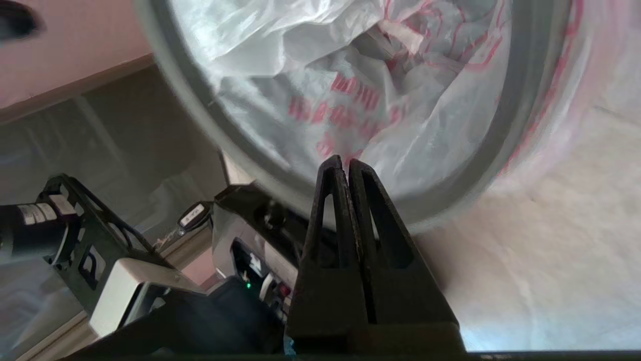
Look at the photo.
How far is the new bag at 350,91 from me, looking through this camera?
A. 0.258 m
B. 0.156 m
A
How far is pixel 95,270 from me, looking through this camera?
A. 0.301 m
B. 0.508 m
B
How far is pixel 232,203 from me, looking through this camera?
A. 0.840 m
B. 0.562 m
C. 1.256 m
B
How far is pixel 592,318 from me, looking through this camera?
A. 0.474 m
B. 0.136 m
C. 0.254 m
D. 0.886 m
A
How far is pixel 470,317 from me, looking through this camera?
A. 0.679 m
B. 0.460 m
A
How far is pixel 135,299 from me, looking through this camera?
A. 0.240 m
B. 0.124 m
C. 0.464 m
C
